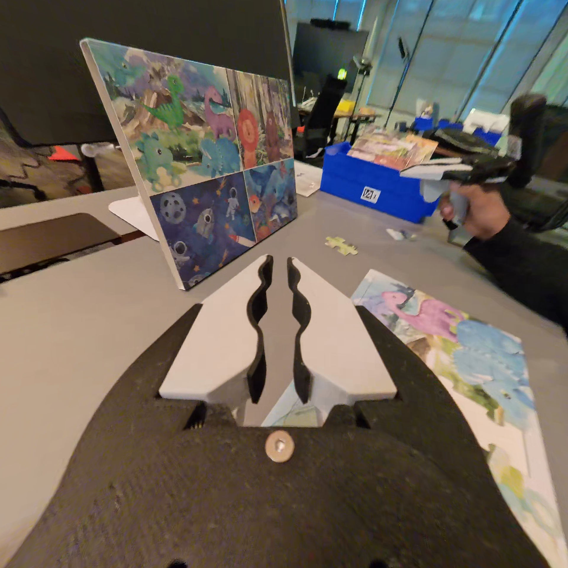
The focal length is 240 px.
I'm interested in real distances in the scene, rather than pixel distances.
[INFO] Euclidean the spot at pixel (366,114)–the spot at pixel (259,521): 4.982 meters
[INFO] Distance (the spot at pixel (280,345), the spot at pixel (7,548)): 0.205 meters
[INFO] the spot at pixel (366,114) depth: 3.915 meters
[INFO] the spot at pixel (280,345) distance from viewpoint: 0.253 meters
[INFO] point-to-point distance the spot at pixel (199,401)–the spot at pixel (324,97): 2.496 meters
